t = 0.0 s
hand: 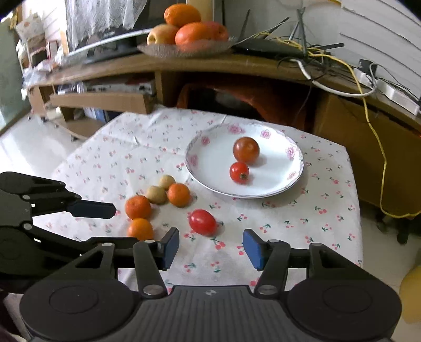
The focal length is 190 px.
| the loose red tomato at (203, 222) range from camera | 8.8 inches. |
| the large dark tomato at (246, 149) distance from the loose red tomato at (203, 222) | 5.2 inches. |
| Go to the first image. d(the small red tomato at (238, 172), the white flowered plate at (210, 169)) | 2.0 inches. |
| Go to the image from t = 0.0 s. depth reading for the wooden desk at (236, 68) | 13.5 inches. |
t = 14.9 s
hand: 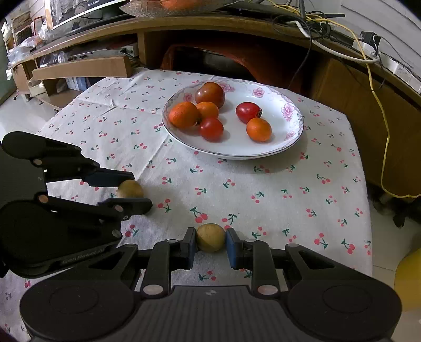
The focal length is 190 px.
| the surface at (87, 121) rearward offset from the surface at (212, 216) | 3.8 inches. |
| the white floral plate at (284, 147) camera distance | 7.6 inches. |
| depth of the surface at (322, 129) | 10.5 inches. |
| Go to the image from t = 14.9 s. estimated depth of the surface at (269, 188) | 8.0 inches. |
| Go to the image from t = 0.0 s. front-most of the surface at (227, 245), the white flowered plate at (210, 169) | The surface at (227, 245). |
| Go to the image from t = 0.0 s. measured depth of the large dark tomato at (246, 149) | 11.4 inches. |
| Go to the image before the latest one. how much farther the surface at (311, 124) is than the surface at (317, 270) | 16.9 inches. |
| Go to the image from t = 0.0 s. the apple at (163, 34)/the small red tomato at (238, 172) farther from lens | The apple. |
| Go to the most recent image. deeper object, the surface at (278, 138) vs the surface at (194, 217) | The surface at (278, 138). |
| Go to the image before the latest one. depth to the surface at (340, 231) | 8.7 inches. |
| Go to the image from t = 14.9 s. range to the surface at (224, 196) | 7.8 inches. |
